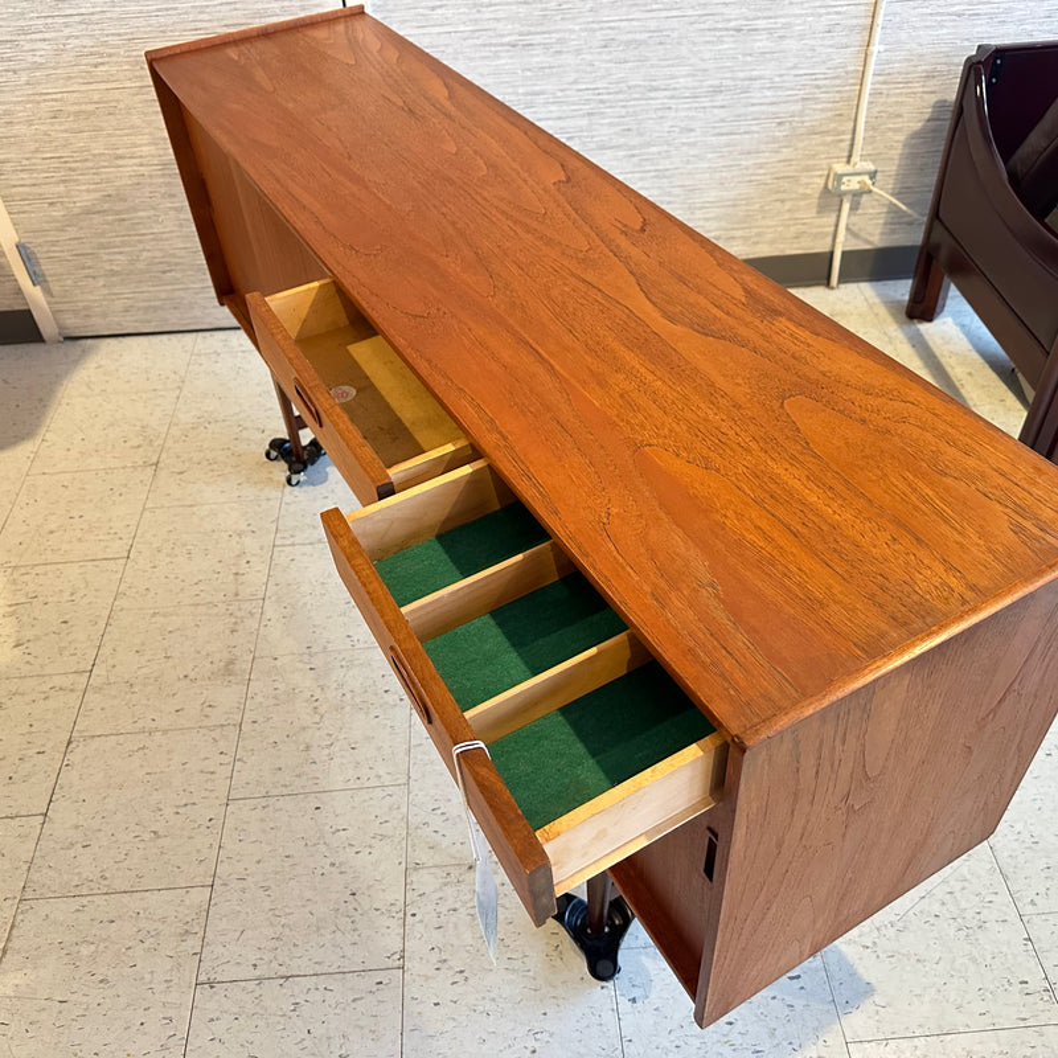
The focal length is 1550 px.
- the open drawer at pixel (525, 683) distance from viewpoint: 1.25 m
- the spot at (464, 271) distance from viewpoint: 1.52 m
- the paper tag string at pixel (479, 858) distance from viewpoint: 1.32 m
